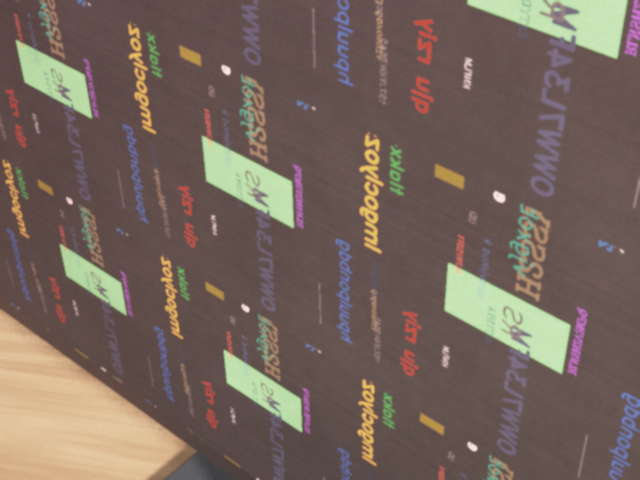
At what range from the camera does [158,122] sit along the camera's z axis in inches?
13.84

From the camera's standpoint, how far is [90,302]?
0.453 metres

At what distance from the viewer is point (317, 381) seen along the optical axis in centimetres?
36.6

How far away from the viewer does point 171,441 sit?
0.577 metres

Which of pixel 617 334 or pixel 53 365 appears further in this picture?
pixel 53 365

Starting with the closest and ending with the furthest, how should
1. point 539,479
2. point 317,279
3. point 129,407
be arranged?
point 539,479 < point 317,279 < point 129,407

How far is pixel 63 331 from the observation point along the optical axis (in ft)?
1.597

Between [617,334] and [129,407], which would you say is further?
[129,407]

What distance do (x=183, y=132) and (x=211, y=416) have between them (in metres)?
0.133

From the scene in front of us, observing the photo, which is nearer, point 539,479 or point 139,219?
point 539,479

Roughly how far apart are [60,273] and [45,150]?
6.6cm

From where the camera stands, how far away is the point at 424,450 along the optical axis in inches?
13.54

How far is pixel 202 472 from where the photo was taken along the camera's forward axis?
1.800 feet

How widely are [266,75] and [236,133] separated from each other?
2.8cm

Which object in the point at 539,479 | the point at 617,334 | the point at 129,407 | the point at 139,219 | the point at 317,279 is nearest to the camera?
the point at 617,334

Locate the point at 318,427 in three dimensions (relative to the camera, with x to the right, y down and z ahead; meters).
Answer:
(-0.001, 0.064, 0.380)

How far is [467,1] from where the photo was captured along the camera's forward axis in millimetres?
244

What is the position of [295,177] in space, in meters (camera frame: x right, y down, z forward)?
(-0.007, -0.018, 0.318)

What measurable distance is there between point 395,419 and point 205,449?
5.09 inches

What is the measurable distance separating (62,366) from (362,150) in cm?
37.3

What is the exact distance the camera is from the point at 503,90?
250mm

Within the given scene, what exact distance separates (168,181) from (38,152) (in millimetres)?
77

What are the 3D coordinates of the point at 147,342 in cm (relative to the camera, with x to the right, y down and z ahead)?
(-6.7, 4.0, 43.6)
